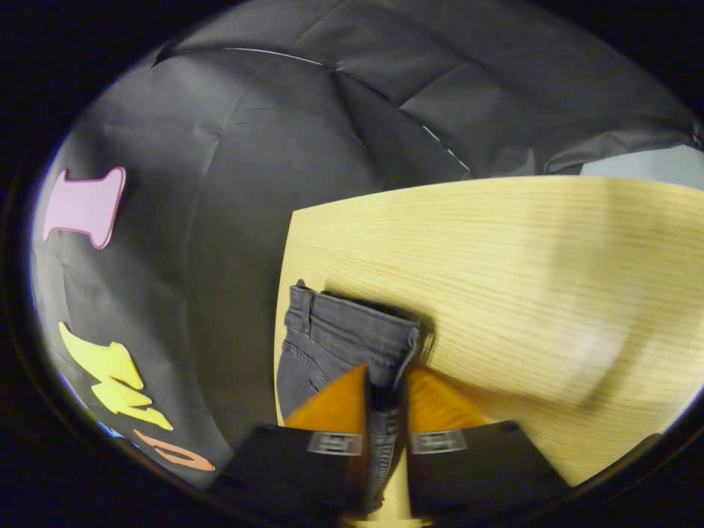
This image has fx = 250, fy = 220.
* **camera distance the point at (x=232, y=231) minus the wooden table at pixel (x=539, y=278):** 39.5 cm
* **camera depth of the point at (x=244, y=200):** 46.4 cm
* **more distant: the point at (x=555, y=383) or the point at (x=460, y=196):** the point at (x=460, y=196)
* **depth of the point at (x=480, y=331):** 9.7 cm
